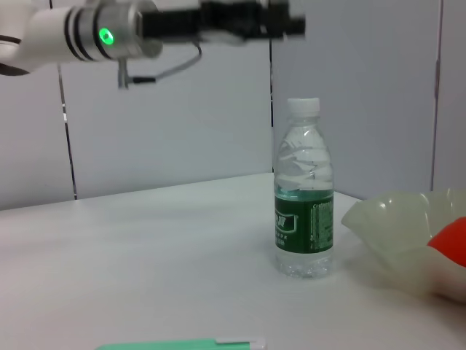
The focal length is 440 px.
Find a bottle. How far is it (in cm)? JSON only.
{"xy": [303, 165], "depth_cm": 41.6}
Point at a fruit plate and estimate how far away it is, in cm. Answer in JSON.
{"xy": [397, 224], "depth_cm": 50.8}
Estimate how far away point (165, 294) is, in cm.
42.5
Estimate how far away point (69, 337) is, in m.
0.36
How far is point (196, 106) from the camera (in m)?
0.86
